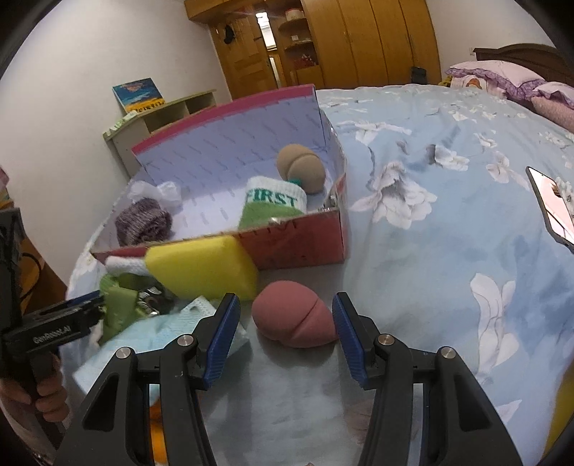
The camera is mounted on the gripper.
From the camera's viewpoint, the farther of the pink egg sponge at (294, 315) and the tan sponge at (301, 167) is the tan sponge.
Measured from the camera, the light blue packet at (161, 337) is 11.0 cm away.
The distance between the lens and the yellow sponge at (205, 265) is 12.2 cm.
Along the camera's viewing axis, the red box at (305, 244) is 14.2 cm out.
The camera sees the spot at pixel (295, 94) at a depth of 19.5 cm.
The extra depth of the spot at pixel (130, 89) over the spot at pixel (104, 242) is 89.1 cm.
